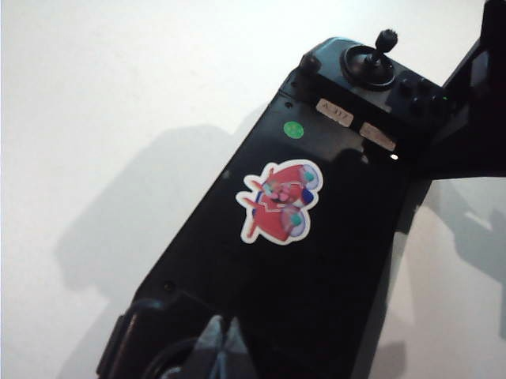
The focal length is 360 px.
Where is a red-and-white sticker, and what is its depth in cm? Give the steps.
Location: (280, 199)
Endpoints: (239, 202), (316, 202)
Span in pixels = 316 − 239 = 77 px
Physical span ≈ 3.4 cm
Distance from the camera = focal length × physical span ÷ span in pixels = 360 × 3.4 ÷ 77 = 15.9 cm
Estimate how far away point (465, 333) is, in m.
0.183
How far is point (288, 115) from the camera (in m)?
0.177
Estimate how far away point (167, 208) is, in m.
0.165
